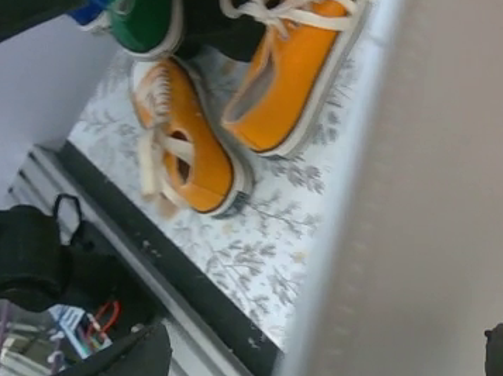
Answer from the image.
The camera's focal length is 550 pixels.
Query: If you slide a card upward over the picture from the bottom, which of the orange shoe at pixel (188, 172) or the green sneaker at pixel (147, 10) disappears sooner?
Result: The orange shoe
Query: On a round trip from its current spot to the orange shoe and back, does the gripper's outbound leg head left in the camera view?
Result: Yes
Query: If this photo were rotated 90 degrees counterclockwise, would the green sneaker end up nearer the top or bottom?
Result: Bottom
Query: Cropping slivers off the image's lower edge, which object is lost sooner, the orange shoe or the green sneaker?
Result: The orange shoe
